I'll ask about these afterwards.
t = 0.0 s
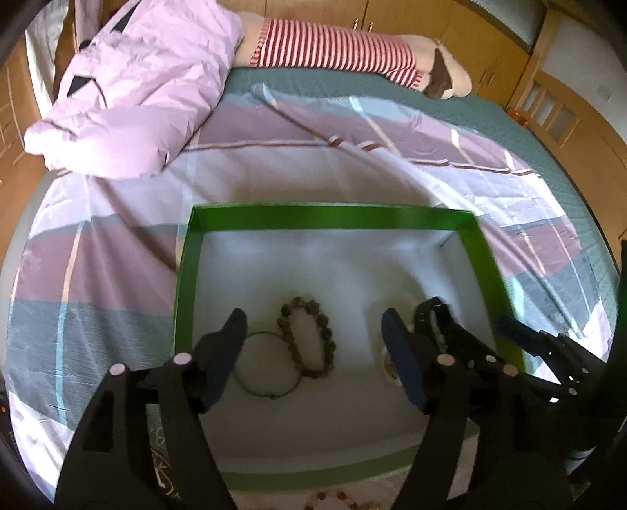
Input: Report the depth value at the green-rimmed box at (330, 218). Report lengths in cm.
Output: 20.5cm.
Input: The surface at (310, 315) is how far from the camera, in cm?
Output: 21.4cm.
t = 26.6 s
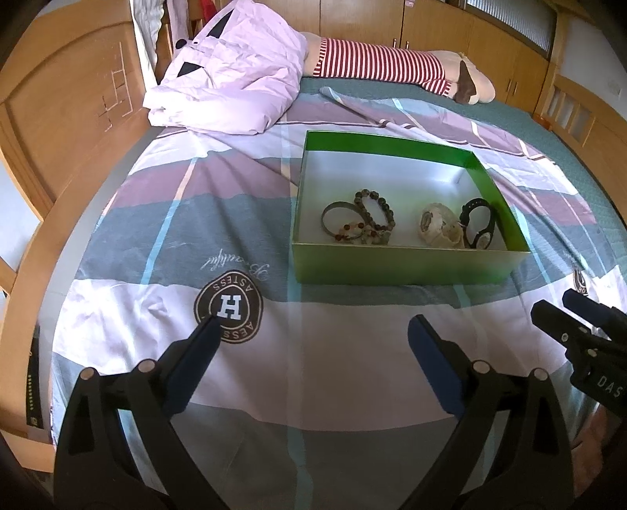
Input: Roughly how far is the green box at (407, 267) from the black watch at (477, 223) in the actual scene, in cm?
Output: 18.2cm.
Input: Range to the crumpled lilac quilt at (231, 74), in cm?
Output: 42.4cm.
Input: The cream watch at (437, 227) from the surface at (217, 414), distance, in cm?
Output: 31.4cm.
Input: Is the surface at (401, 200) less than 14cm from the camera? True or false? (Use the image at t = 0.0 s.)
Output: False.
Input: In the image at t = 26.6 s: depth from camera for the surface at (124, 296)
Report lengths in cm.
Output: 24.0cm.
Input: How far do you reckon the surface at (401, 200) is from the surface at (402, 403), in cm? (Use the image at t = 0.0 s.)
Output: 25.0cm.
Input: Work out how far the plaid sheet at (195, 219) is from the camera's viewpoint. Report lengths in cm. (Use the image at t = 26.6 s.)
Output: 31.5cm.
